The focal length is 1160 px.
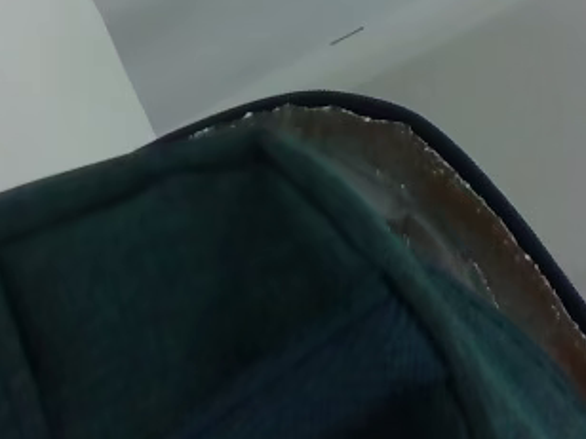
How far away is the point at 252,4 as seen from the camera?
0.977m

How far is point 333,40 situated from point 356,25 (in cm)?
2.8

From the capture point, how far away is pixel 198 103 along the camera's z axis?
47.18 inches

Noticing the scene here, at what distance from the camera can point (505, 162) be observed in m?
1.435

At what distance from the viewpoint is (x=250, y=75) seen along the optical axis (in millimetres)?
1179

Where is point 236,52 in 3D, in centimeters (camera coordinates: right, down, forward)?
(-5.3, -15.9, 108.9)

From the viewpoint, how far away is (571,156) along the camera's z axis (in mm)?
1427

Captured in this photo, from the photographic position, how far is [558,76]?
1.420 m

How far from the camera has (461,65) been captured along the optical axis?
1.430 m

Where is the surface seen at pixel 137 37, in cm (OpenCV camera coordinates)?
(-12.7, -15.0, 93.7)

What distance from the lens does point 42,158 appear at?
57.4cm
